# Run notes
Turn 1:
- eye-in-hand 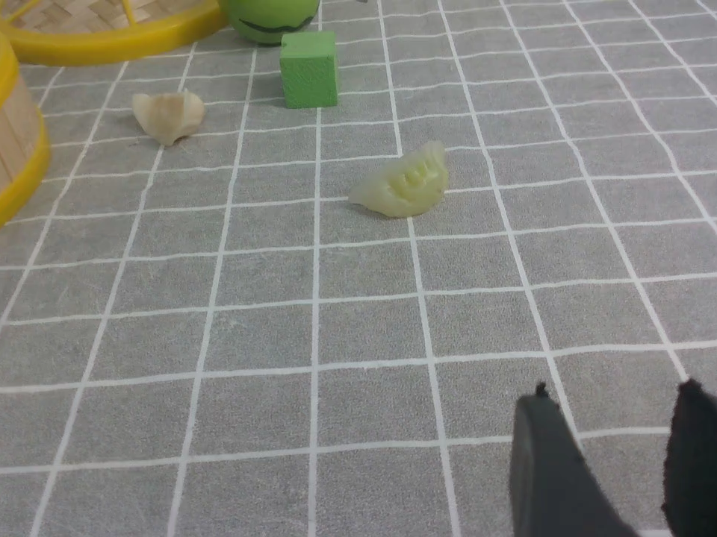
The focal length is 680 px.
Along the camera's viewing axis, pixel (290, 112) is 452 mm out.
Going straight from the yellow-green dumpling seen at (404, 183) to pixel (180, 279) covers 124 mm.
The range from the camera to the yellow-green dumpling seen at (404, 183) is 353 mm.
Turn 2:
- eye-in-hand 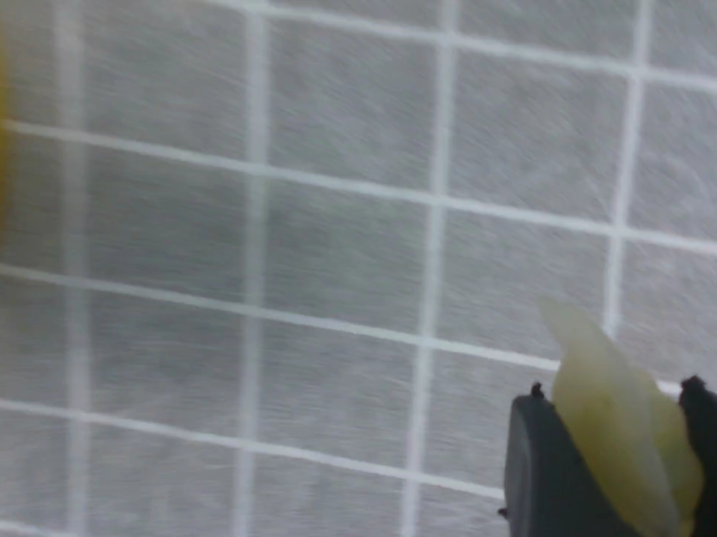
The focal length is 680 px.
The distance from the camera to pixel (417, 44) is 189 mm.
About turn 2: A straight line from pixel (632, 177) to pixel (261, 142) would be 104 mm long.
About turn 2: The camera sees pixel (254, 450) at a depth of 203 mm.
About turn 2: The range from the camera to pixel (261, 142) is 193 mm.
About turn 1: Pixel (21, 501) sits 247 mm from the camera.
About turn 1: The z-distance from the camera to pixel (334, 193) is 380 mm.
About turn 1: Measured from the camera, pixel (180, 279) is 333 mm away.
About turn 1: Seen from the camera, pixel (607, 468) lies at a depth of 243 mm.
